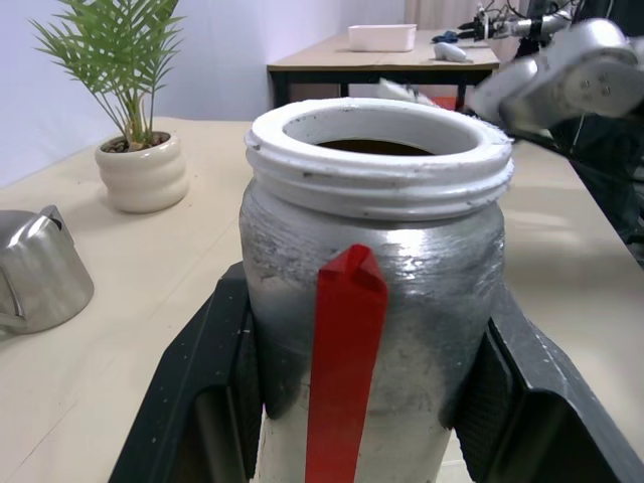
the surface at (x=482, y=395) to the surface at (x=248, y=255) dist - 0.045 metres
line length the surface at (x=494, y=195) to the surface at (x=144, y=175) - 0.472 metres
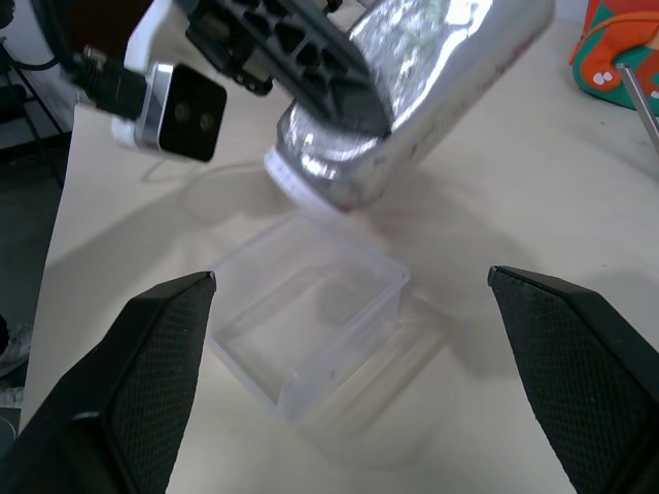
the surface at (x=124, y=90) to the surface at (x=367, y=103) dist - 0.105 metres
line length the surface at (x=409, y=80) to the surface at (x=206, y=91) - 0.098 metres
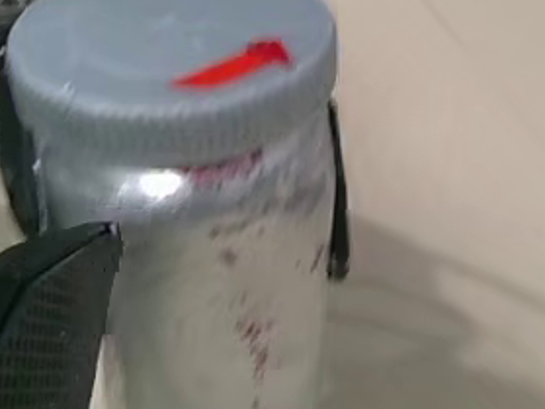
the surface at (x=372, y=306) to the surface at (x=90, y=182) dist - 0.245 metres
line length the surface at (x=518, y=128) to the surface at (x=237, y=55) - 0.372 metres
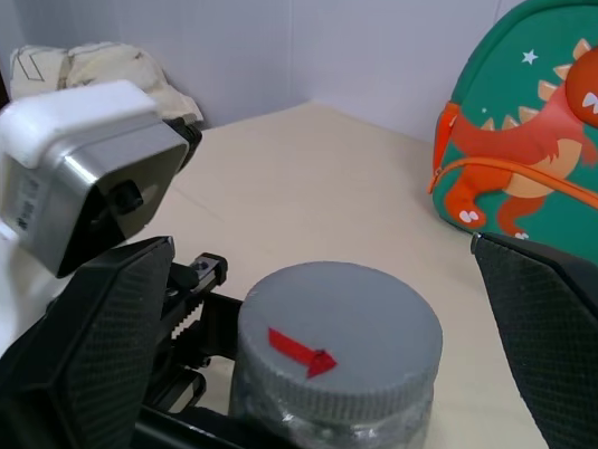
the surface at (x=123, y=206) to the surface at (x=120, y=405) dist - 0.061 metres
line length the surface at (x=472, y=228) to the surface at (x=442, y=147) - 0.105 metres
